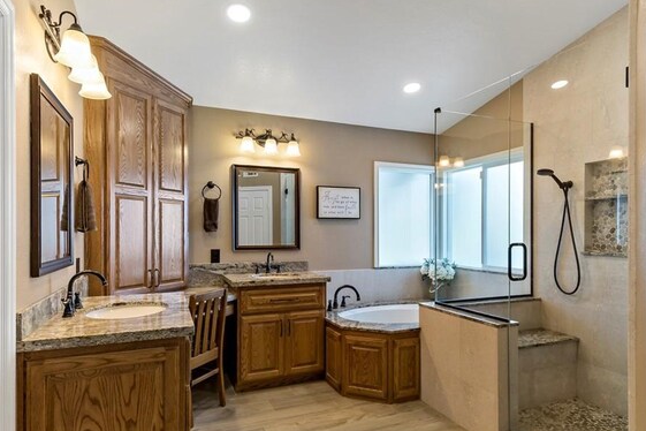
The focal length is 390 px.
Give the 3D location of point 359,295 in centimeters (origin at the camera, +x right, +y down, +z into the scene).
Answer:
(39, 84, 408)

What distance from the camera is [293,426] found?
2586 mm

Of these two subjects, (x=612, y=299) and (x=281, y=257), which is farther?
(x=281, y=257)

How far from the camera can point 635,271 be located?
1.52 meters

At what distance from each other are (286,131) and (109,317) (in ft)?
8.06

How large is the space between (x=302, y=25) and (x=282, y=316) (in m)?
2.22

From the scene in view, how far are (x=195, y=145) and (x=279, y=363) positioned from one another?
208 centimetres

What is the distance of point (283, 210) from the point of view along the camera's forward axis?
393cm

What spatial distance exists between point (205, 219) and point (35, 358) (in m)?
2.17

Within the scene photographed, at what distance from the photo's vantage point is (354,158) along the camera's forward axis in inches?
165

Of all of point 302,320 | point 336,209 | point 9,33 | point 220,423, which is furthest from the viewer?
point 336,209

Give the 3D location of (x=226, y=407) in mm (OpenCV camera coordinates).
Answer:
(-714, 1421, 2883)

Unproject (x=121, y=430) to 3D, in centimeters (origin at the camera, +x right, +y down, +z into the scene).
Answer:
(-81, 87, 158)

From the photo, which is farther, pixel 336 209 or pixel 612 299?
pixel 336 209

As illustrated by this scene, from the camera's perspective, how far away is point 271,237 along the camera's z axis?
3.86 meters

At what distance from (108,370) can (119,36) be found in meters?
2.19

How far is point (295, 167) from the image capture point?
397 centimetres

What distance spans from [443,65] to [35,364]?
10.6 feet

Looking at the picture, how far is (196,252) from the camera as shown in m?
3.61

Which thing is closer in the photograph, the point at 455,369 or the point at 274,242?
the point at 455,369

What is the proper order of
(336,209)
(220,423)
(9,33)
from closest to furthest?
1. (9,33)
2. (220,423)
3. (336,209)

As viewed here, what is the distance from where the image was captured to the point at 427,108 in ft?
13.0

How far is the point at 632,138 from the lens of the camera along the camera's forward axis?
155 centimetres
